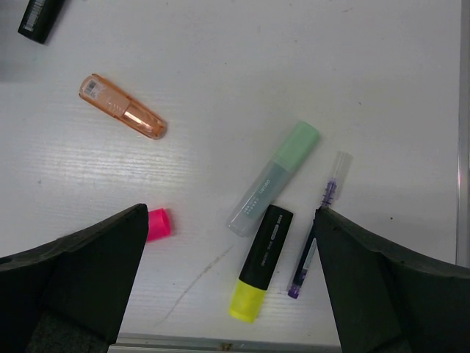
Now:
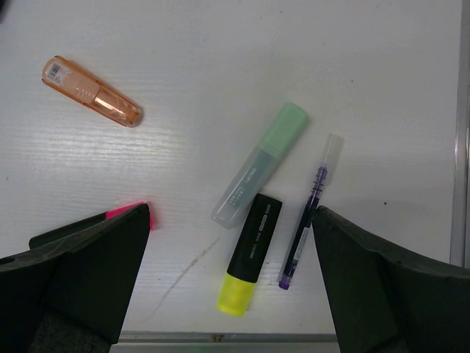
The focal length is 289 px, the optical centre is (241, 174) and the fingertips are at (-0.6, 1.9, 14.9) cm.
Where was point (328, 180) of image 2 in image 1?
[336, 194]
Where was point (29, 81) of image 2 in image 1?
[66, 95]
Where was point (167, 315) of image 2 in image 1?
[179, 319]
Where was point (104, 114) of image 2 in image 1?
[132, 126]
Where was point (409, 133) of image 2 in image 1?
[413, 154]
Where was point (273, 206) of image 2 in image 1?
[285, 216]
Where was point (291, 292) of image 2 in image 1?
[300, 301]
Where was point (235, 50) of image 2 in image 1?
[252, 73]
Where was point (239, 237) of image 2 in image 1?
[252, 245]
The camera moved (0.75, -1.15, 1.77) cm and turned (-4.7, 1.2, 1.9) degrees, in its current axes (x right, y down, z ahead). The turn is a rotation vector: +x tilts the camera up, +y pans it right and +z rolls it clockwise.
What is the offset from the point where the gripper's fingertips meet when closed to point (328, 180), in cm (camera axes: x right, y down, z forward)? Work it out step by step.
Match in image 1: (336, 194)
Lens distortion: small
Without the rotation = (336, 194) rotated by (4.7, -1.2, -1.9) degrees = (329, 167)
Shift in y = 167 - 180 = -13 px
Pixels from centre = 167 - 174 = -7 px
Depth = (focal length · move down - pixels from centre · move ahead) / shift = (289 · (-1.15) - (-7) · 1.77) / (-13) = (-332.35 - (-12.39)) / (-13) = -319.96 / (-13) = 24.6 cm
Right of the camera = (x - centre x) · depth / focal length = (328 - 241) · 24.6 / 289 = 7.4 cm
Down from the camera = (y - centre y) · depth / focal length = (180 - 174) · 24.6 / 289 = 0.5 cm
From the fingertips = (right, down, depth) - fingertips = (7.4, 0.5, 24.6) - (-0.6, 1.9, 14.9) = (8.0, -1.4, 9.7) cm
Between the fingers? no
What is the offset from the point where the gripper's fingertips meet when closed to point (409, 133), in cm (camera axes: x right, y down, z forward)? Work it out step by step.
Match in image 1: (413, 154)
Lens distortion: small
Without the rotation = (413, 154) rotated by (4.7, -1.2, -1.9) degrees = (405, 125)
Shift in y = 125 - 133 = -8 px, too small to triangulate
Depth ≈ 25.4 cm
Right of the camera = (x - centre x) · depth / focal length = (409 - 241) · 25.4 / 289 = 14.8 cm
Down from the camera = (y - centre y) · depth / focal length = (133 - 174) · 25.4 / 289 = -3.6 cm
From the fingertips = (right, down, depth) - fingertips = (14.8, -3.6, 25.4) - (-0.6, 1.9, 14.9) = (15.4, -5.5, 10.5) cm
Between the fingers? no
